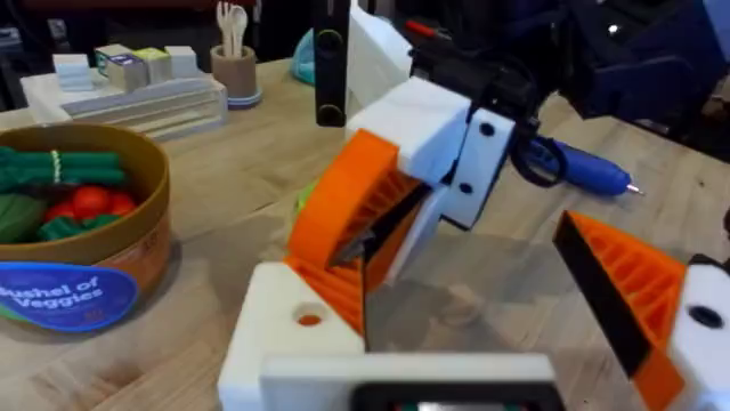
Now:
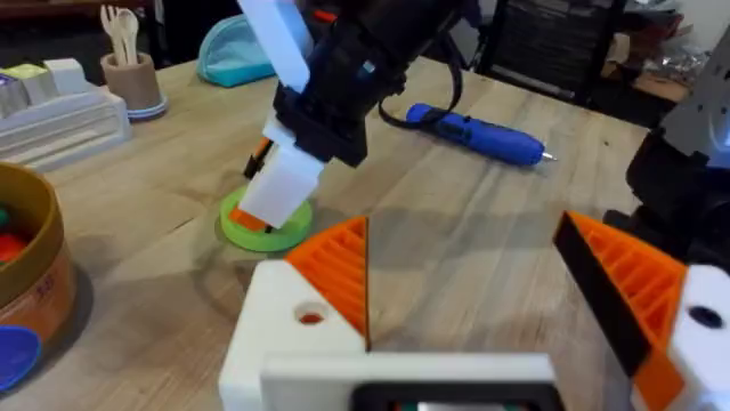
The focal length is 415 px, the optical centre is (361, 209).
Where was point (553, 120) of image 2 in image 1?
[643, 153]
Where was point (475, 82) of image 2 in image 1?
[559, 105]
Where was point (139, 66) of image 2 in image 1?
[243, 59]
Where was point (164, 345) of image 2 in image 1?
[237, 313]
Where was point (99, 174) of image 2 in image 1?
[197, 152]
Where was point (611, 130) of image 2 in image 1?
[709, 171]
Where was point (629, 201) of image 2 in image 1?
[722, 249]
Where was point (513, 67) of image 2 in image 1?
hidden
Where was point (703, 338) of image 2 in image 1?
on the gripper
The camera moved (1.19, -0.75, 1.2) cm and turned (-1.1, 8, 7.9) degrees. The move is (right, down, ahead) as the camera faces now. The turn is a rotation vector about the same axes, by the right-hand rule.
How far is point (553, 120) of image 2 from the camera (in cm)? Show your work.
Match in image 1: (643, 153)
Lens distortion: small
With the camera's turn undone = (643, 153) rotated by (1.1, -8, -7.9) degrees = (556, 118)
Parallax in x = 556 - 553 = 3 px, too small to triangulate
Estimated depth: about 76.5 cm
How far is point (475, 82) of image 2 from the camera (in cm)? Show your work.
Match in image 1: (559, 105)
Lens distortion: small
With the camera's turn undone = (559, 105) rotated by (1.1, -8, -7.9) degrees = (477, 81)
Parallax in x = 477 - 475 = 2 px, too small to triangulate
Estimated depth: about 86.8 cm
